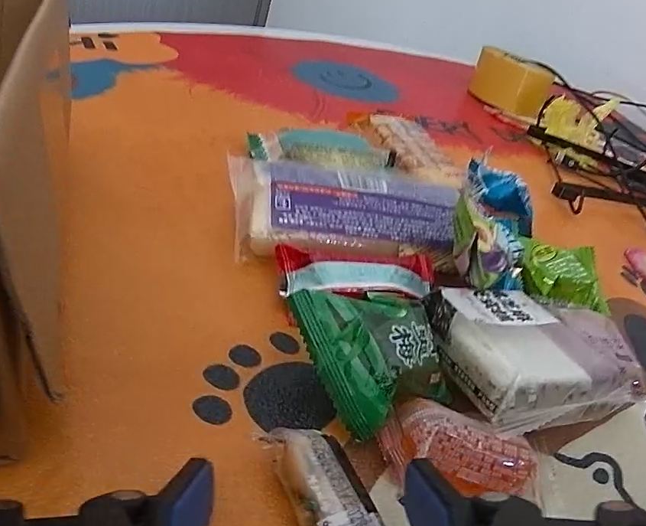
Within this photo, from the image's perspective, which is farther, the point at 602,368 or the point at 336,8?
the point at 336,8

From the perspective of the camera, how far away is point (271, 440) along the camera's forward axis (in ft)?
0.529

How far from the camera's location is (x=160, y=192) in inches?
10.67

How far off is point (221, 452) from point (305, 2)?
176.3 centimetres

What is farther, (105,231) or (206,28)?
(206,28)

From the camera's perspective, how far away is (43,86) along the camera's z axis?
0.530ft

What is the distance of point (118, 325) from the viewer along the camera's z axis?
0.199m

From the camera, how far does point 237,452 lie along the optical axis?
0.170 metres

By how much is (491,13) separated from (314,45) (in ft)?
2.229

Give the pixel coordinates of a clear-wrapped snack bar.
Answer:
(333, 512)

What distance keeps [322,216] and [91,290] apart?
0.100 m

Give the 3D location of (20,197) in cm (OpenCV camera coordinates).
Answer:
(-7.0, -1.7, 11.9)

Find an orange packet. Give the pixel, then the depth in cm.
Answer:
(463, 447), 16.8 cm

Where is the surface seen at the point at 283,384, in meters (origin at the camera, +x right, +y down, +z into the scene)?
(-0.014, 0.043, 0.197)

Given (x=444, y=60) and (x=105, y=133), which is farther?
(x=444, y=60)

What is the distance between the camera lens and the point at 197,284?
226mm

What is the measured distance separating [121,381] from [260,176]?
111 millimetres

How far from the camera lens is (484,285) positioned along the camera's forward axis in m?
0.224

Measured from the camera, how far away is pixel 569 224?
372 mm
